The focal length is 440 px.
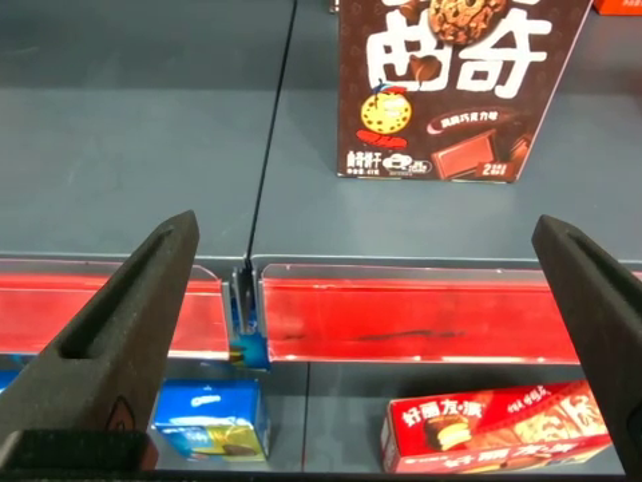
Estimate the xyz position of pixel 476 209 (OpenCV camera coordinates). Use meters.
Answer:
(0.085, -0.017, 0.235)

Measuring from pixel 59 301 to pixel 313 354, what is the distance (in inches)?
5.29

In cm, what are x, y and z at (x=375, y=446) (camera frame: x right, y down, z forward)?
(7.2, 27.3, 57.5)

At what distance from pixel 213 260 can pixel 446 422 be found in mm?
385

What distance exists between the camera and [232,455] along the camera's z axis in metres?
0.56

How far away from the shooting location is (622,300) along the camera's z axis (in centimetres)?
8.6

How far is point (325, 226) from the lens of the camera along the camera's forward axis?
0.23 meters

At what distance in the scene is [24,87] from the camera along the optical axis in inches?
11.81

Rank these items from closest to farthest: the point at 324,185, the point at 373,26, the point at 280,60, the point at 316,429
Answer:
the point at 373,26 < the point at 324,185 < the point at 280,60 < the point at 316,429

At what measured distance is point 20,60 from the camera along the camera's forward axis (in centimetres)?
32.0

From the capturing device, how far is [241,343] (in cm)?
23.6

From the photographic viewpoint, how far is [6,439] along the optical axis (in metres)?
0.06

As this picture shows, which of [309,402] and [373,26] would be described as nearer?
[373,26]

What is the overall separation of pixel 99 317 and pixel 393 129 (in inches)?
7.10

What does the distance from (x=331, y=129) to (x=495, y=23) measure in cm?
11.5

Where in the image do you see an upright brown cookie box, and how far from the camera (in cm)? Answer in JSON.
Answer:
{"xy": [447, 87], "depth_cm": 21.0}

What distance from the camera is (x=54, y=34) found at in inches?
13.39

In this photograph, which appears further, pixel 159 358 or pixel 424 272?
pixel 424 272
